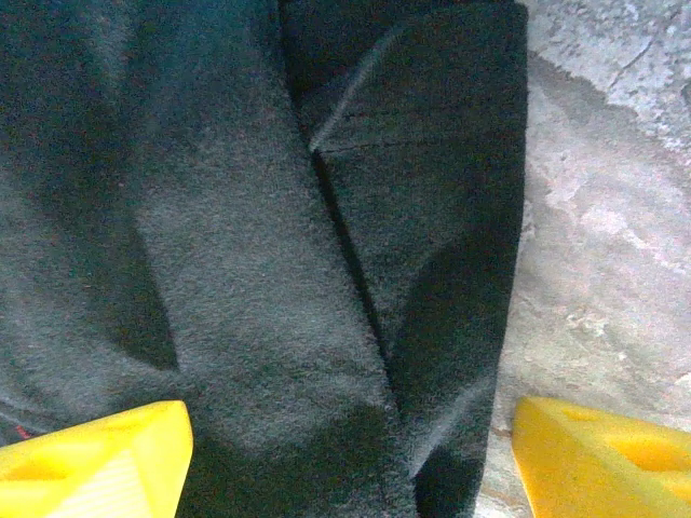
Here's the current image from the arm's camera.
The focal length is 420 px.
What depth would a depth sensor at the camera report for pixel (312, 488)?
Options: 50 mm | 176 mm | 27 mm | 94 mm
94 mm
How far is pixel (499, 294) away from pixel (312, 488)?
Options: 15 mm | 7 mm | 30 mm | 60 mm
60 mm
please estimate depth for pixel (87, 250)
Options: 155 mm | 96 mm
96 mm
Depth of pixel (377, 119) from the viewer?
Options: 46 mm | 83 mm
83 mm
